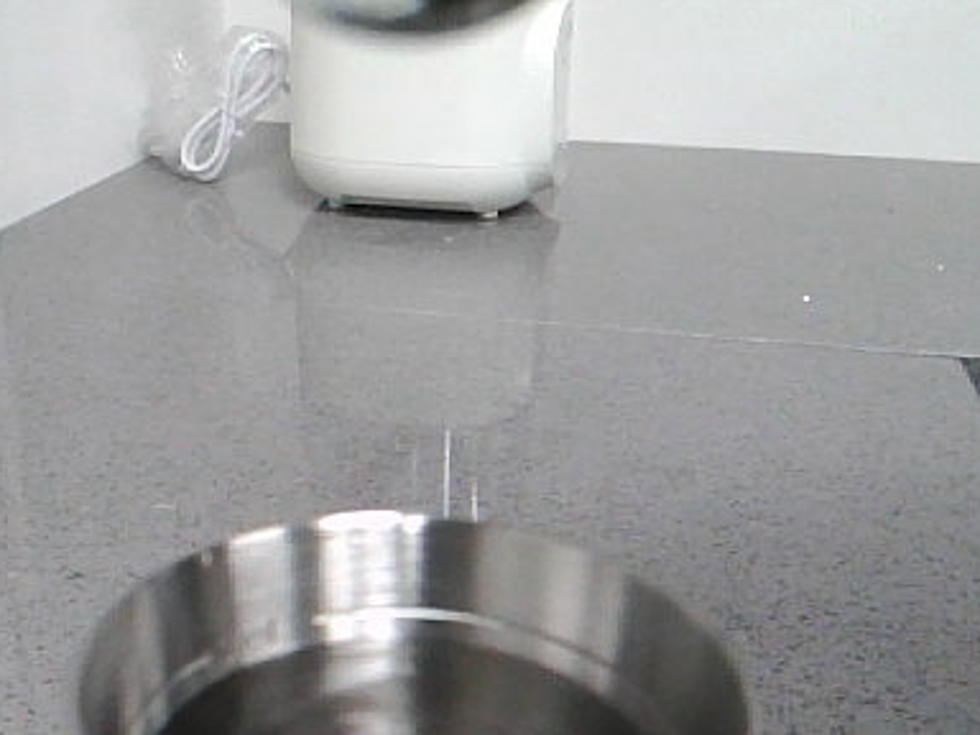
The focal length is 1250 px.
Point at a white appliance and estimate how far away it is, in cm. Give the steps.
Pixel: (437, 121)
Edges: (292, 100), (565, 100)
Span in the image = 565 − 292 = 273 px
Physical span ≈ 20.7 cm
Distance = focal length × physical span / span in the image = 1250 × 20.7 / 273 = 94.8 cm
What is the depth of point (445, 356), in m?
0.692
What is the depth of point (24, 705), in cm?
38.9
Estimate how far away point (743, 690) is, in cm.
8.5
